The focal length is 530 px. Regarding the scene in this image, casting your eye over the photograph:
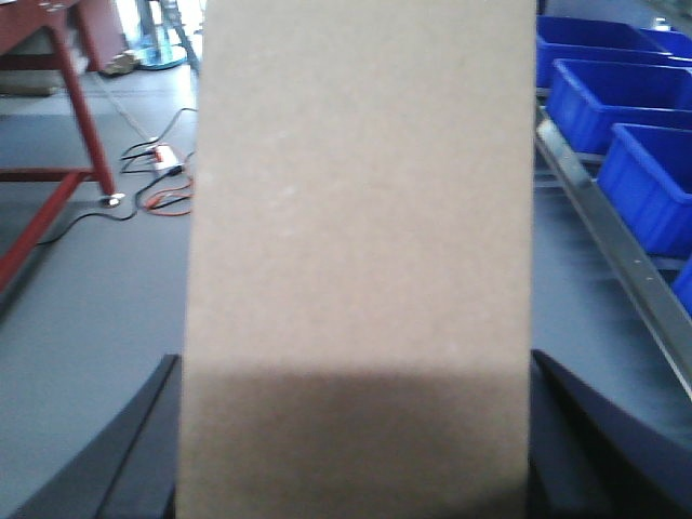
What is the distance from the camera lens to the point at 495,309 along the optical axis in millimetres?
77

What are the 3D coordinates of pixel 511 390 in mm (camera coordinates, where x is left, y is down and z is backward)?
(-24, 21, -76)

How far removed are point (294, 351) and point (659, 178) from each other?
112.9 cm

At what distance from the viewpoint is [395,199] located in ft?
0.26

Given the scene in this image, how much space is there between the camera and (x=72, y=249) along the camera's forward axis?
6.167ft

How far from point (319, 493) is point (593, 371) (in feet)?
5.13

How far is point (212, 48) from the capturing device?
0.262 ft

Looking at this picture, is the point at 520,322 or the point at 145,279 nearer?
the point at 520,322

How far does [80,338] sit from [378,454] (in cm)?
165.3

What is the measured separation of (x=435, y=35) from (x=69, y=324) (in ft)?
5.65

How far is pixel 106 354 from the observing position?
1482mm

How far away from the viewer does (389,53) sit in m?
0.08

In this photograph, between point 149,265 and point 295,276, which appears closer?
point 295,276

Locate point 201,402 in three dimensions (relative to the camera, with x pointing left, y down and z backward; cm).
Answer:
(2.0, 2.3, -7.6)

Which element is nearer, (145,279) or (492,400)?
(492,400)

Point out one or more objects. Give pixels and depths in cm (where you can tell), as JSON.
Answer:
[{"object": "steel rail", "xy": [611, 254]}, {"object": "plain tan cardboard box", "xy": [357, 249], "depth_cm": 7.7}]

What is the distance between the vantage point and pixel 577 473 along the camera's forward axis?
7.6cm

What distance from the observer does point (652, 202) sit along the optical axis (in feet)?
3.37
